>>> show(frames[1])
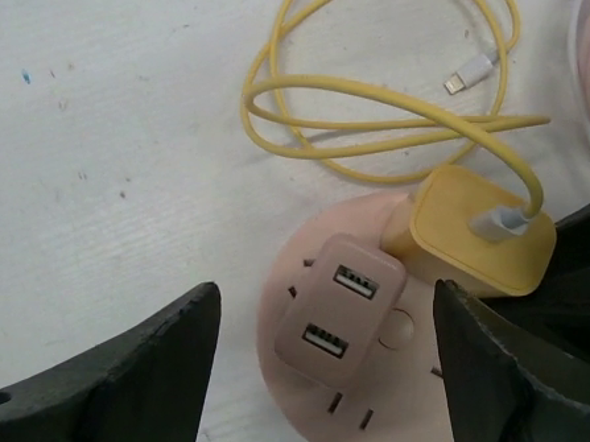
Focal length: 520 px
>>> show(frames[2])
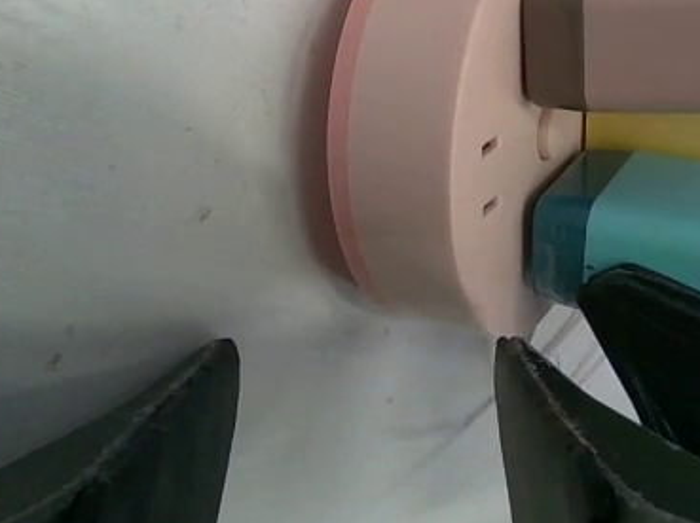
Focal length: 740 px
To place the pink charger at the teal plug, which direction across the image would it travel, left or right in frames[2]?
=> right
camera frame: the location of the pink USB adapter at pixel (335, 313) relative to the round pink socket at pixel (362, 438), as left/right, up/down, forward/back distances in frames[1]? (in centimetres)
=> left: 0.8 cm, up: 5.4 cm, back: 3.9 cm
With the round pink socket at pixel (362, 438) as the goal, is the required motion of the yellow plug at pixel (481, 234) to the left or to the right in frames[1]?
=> left
